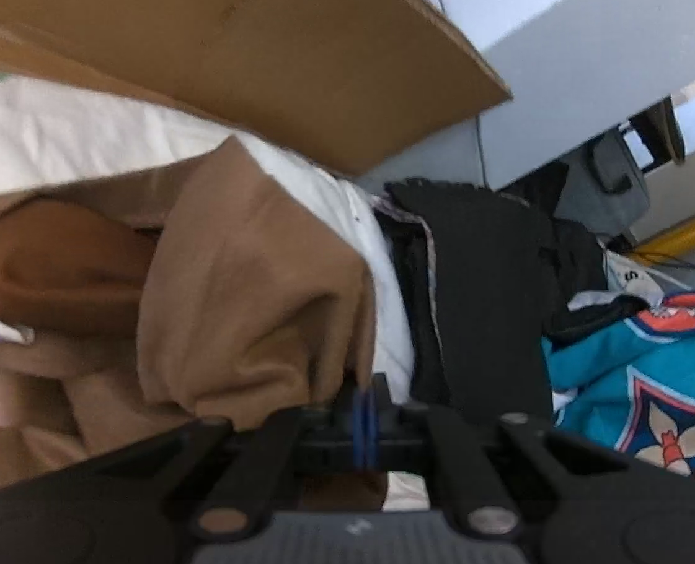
Depth estimate for pixel <79, 85>, please. [cm] Return JSON. -> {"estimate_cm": 32}
Please give distance of pixel <141, 43> from pixel <79, 85>. [cm] Return JSON. -> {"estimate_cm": 7}
how far apart pixel <186, 478> and pixel <88, 25>
[cm] Return JSON. -> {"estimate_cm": 40}
